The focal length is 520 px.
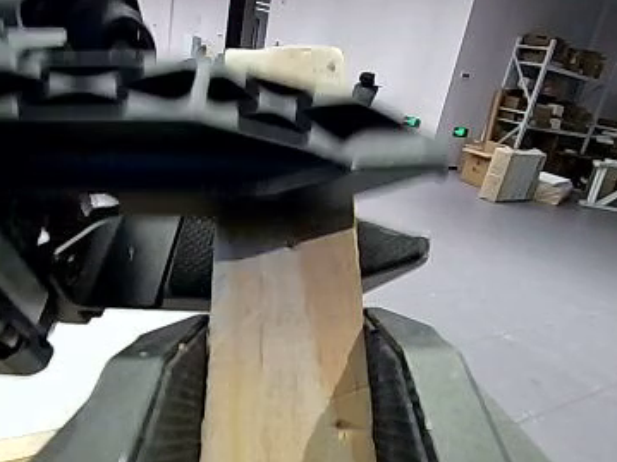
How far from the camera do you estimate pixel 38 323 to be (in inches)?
4.34

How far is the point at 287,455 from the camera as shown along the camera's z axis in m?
0.085

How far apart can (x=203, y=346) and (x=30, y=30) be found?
88 mm

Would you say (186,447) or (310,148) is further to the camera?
(310,148)

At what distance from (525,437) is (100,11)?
142 mm

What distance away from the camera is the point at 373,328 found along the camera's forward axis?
9.3 cm

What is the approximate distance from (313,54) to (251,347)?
7.4cm

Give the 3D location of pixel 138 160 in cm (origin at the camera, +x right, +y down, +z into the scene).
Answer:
(-3.2, -1.3, 9.9)

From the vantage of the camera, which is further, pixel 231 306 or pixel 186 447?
pixel 231 306

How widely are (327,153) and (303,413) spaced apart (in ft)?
0.158

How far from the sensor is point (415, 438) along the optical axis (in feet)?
0.210

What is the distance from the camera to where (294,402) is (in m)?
0.090

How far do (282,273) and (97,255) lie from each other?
0.072 meters

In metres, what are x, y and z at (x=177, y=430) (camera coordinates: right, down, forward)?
(-0.020, 0.030, 0.075)

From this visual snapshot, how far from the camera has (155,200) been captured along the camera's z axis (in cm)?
10.4

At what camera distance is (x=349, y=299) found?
10.1 centimetres

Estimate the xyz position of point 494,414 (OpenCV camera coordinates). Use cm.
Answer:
(2.4, 2.4, 6.6)

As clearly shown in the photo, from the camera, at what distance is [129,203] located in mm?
105

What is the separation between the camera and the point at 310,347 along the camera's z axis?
3.75 inches

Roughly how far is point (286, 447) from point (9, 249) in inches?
2.68
